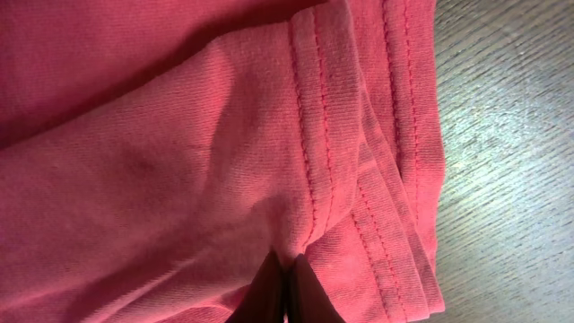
**Find the depth of the stitched hem at x=313, y=135. Round it. Don't use digits.**
nine centimetres

**What depth would a depth sensor at the camera report for the point at x=57, y=190? Round it. Don't use digits.**
ten centimetres

**Determine whether the point at x=362, y=203 is located at a distance greater than 22 centimetres from the camera. Return a boolean.**
false

